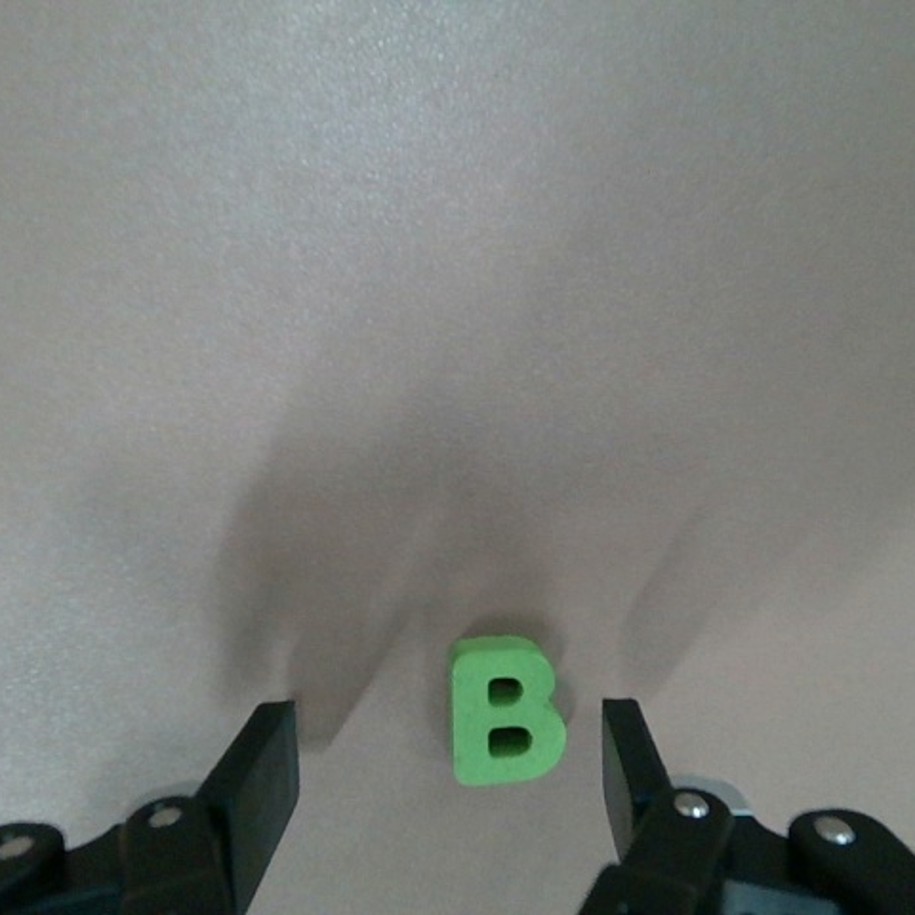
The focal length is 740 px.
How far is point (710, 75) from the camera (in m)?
0.151
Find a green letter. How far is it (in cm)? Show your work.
Position in the image: (511, 732)
Opposite edges: (506, 636), (509, 781)
Apparent size = sqrt((509 - 506)^2 + (781 - 636)^2) = 145 px
Physical size: about 3.1 cm
Depth = focal length * physical size / apparent size = 740 * 3.1 / 145 = 15.8 cm
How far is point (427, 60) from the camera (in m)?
0.143
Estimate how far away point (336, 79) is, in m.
0.141
